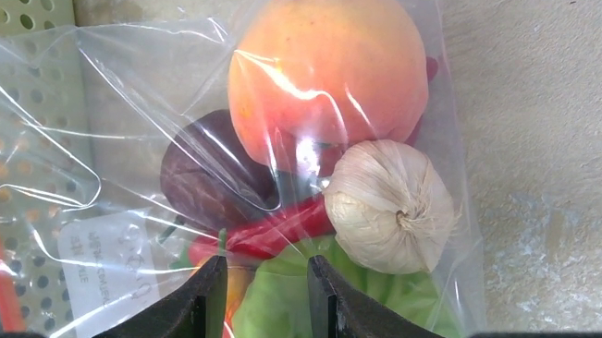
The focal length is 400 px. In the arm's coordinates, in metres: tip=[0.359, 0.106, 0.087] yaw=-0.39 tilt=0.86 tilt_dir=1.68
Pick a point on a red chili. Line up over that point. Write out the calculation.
Red chili: at (256, 240)
Spot straight below the gripper: (285, 254)
Gap right in the picture ≈ -0.015 m
Gap up in the picture ≈ 0.004 m
Picture right, in the arm's axes = (cos(yaw), sin(yaw)) = (cos(-0.39), sin(-0.39)) = (0.925, -0.380)
Picture up, in the arm's axes = (-sin(yaw), cos(yaw)) = (0.380, 0.925)
Move = gap right × picture right + gap up × picture up = -0.015 × (0.925, -0.380) + 0.004 × (0.380, 0.925) = (-0.012, 0.009) m
New position = tip + move = (0.359, 0.106) + (-0.012, 0.009) = (0.347, 0.115) m
Distance to move = √((-0.012)² + 0.009²) = 0.015 m
Lined up to begin with (within 0.02 m)? 0.015 < 0.02, so yes
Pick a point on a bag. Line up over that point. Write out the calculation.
Bag: at (120, 150)
Spot straight below the gripper: (285, 254)
Gap right in the picture ≈ -0.153 m
Gap up in the picture ≈ 0.043 m
Picture right, in the arm's axes = (cos(yaw), sin(yaw)) = (cos(-0.39), sin(-0.39)) = (0.925, -0.380)
Picture up, in the arm's axes = (-sin(yaw), cos(yaw)) = (0.380, 0.925)
Move = gap right × picture right + gap up × picture up = -0.153 × (0.925, -0.380) + 0.043 × (0.380, 0.925) = (-0.125, 0.098) m
New position = tip + move = (0.359, 0.106) + (-0.125, 0.098) = (0.234, 0.204) m
Distance to move = √((-0.125)² + 0.098²) = 0.159 m
Lined up to begin with (within 0.02 m)? 0.159 ≥ 0.02, so no
